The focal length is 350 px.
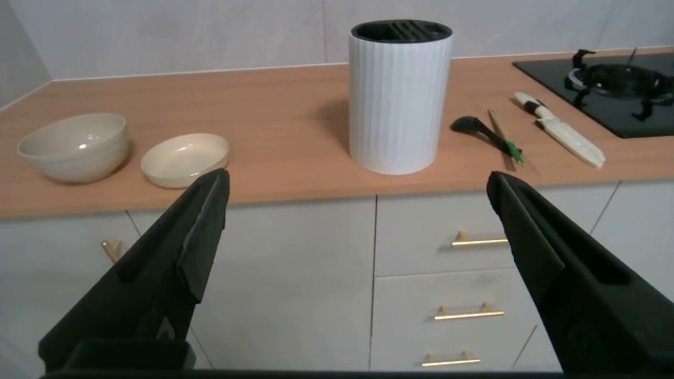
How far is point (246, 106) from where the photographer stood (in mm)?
734

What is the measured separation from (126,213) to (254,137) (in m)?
0.235

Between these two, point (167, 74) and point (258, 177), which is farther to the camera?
point (167, 74)

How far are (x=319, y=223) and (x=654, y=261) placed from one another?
649 millimetres

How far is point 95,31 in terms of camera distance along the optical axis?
87.1cm

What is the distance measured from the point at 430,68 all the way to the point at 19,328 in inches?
36.81

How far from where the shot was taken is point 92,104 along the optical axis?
0.790m

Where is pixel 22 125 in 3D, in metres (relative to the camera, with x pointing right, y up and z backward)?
(-0.655, 0.132, -0.715)

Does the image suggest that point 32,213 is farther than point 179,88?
No

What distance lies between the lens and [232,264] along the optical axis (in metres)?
0.603

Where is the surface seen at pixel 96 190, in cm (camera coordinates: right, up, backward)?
(-36.0, -0.1, -51.2)

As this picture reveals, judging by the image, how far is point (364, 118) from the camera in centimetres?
47.6

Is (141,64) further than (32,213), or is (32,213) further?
(141,64)

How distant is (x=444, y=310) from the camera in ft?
2.352

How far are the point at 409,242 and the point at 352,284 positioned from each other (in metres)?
0.144

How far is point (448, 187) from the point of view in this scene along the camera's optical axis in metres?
0.497

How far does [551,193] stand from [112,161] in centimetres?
67.4

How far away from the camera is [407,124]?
1.500 ft

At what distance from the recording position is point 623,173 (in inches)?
20.17

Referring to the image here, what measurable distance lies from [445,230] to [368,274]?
0.162 m

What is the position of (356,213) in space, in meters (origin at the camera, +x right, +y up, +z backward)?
(0.029, -0.037, -0.535)
